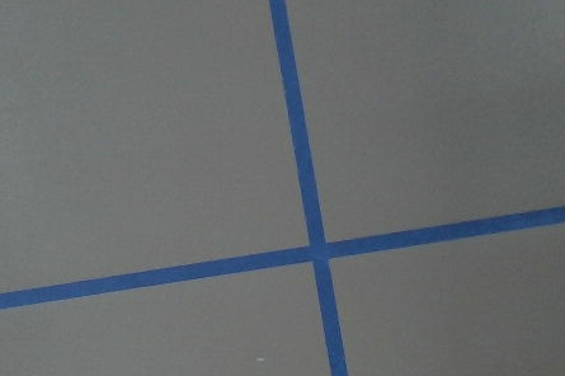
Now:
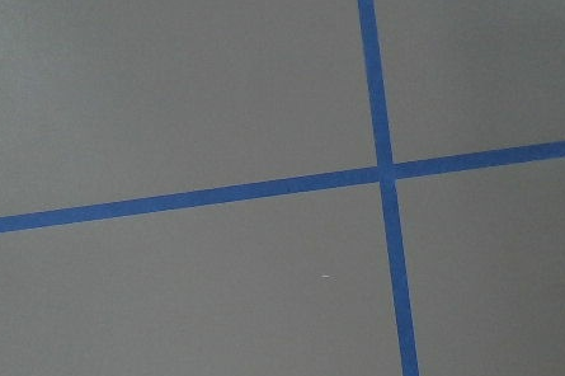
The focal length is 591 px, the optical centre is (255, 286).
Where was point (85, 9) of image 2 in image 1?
[14, 97]
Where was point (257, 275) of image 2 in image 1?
[189, 360]
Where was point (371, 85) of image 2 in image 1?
[300, 165]
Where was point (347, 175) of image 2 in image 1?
[279, 256]
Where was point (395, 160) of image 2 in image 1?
[327, 240]
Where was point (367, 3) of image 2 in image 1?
[294, 83]
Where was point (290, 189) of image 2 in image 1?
[221, 272]
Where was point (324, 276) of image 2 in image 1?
[258, 360]
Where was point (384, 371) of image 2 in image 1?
out of view
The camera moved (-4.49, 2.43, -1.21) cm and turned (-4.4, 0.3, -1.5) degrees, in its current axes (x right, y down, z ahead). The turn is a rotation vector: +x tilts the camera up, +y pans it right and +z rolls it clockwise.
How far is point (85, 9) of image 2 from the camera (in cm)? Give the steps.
In image 1: (14, 97)
Lens distortion: small
Without the rotation = (14, 97) rotated by (4.4, -0.3, 1.5) degrees = (9, 39)
Shift in x = 9 - 85 = -76 px
Pixels from centre = 9 - 255 = -246 px
Depth = (focal length * move right - pixels from centre * move ahead) / shift = (591 * (-4.49) - (-246) * (-1.21)) / (-76) = (-2653.59 - 297.66) / (-76) = -2951.25 / (-76) = 38.8 cm
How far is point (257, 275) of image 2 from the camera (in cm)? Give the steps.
In image 1: (189, 360)
Lens distortion: small
Without the rotation = (189, 360) rotated by (4.4, -0.3, 1.5) degrees = (185, 313)
Shift in x = 185 - 257 = -72 px
Pixels from centre = 185 - 255 = -70 px
Depth = (focal length * move right - pixels from centre * move ahead) / shift = (591 * (-4.49) - (-70) * (-1.21)) / (-72) = (-2653.59 - 84.7) / (-72) = -2738.29 / (-72) = 38.0 cm
